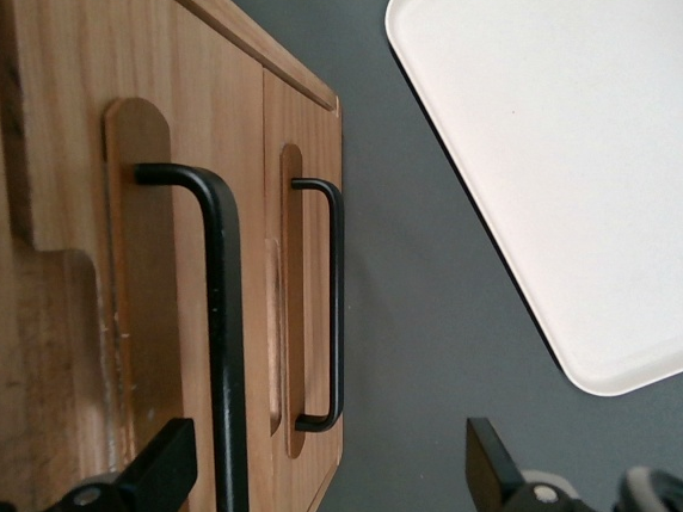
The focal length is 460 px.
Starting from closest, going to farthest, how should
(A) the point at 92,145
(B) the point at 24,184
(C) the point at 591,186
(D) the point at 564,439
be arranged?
(B) the point at 24,184
(A) the point at 92,145
(C) the point at 591,186
(D) the point at 564,439

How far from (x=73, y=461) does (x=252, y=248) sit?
132 mm

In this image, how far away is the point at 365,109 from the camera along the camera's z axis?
1.330 feet

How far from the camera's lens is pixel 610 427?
379mm

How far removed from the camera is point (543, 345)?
1.269ft

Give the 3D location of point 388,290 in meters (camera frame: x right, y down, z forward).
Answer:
(0.043, 0.032, 0.418)

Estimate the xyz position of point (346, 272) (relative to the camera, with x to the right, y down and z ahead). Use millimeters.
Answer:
(5, 16, 427)

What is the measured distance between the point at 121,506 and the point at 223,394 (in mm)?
59

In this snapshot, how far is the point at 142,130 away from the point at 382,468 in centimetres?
39.2

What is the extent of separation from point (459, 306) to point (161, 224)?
0.29 meters

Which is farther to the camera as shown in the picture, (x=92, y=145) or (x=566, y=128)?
(x=566, y=128)

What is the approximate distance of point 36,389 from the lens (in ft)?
0.40

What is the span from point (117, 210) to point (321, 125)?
235 mm

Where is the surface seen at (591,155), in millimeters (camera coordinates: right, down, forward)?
(199, -80, 361)

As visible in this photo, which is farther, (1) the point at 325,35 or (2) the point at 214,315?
(1) the point at 325,35

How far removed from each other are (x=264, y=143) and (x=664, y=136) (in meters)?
0.30

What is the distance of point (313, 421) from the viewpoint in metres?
0.31

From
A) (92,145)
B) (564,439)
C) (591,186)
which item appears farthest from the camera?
(564,439)

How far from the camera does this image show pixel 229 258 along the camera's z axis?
0.15 m

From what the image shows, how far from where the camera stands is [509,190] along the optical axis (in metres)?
0.38

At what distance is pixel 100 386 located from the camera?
144 millimetres

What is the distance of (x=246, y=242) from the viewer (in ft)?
0.78

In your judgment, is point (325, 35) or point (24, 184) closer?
point (24, 184)
